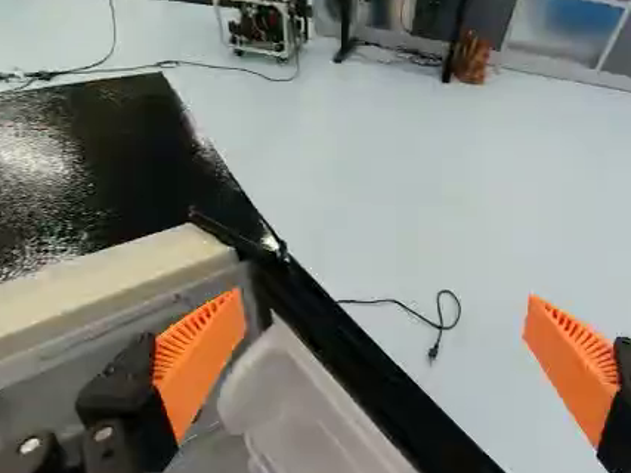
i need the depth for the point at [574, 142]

205 centimeters

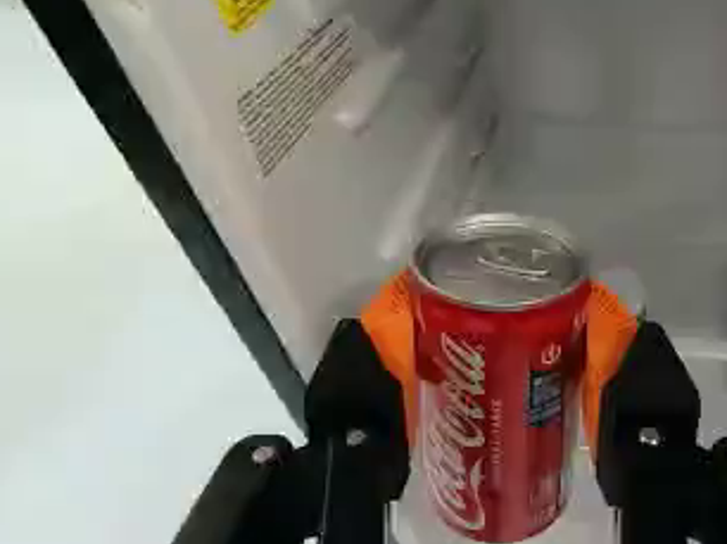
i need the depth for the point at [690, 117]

46 centimeters

